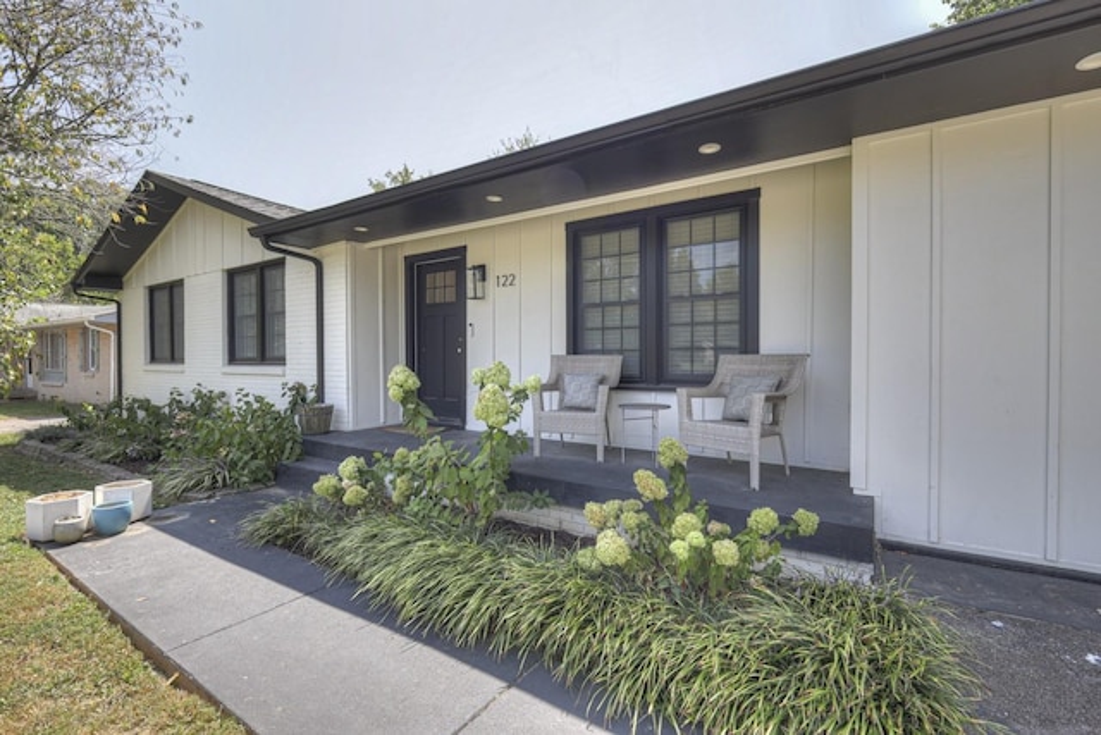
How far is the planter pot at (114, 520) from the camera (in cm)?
371.3
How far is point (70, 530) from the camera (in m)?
3.558
